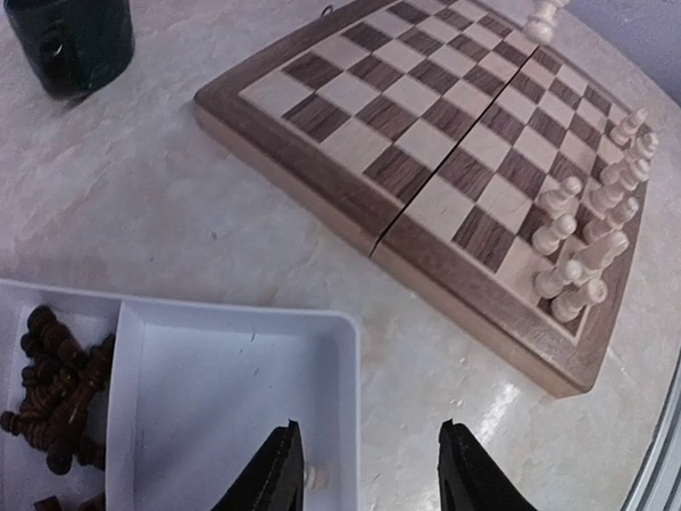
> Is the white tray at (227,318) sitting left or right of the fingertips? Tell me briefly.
Left for the white tray at (227,318).
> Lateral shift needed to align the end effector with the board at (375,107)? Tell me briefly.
I'd say 0.6 cm right.
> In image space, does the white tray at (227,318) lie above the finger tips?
Yes.
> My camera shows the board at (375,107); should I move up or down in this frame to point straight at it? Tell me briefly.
It has to go up to point at the board at (375,107).
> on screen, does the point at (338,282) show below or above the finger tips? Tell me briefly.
The point at (338,282) appears above the finger tips in the picture.
